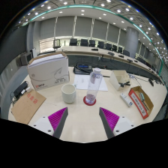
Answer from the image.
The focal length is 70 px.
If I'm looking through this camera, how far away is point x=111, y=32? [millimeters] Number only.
3874
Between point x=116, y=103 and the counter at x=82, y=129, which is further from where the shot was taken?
point x=116, y=103
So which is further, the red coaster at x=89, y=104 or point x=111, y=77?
point x=111, y=77
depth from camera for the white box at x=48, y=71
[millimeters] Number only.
403
